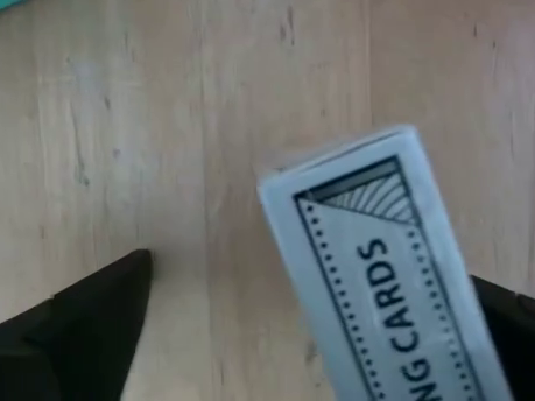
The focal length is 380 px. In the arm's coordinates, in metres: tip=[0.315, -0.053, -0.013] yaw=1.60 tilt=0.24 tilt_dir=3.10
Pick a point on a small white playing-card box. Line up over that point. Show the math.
Small white playing-card box: at (381, 272)
Where the gripper would land: (266, 260)
Offset right in the picture ≈ 0.011 m
Offset up in the picture ≈ 0.014 m (measured parallel to the ground, though from here the point appears below the landing spot)
Picture right, in the arm's axes = (cos(yaw), sin(yaw)) = (cos(1.60), sin(1.60)) = (-0.029, 1.000)
Picture up, in the arm's axes = (-sin(yaw), cos(yaw)) = (-1.000, -0.029)
Move = offset right · picture right + offset up · picture up = 0.011 · (-0.029, 1.000) + 0.014 · (-1.000, -0.029) = (-0.014, 0.011) m
New position = tip + move = (0.315, -0.053) + (-0.014, 0.011) = (0.301, -0.042) m
Distance to move = √((-0.014)² + 0.011²) = 0.018 m
Lined up to begin with (within 0.02 m)? 0.018 < 0.02, so yes
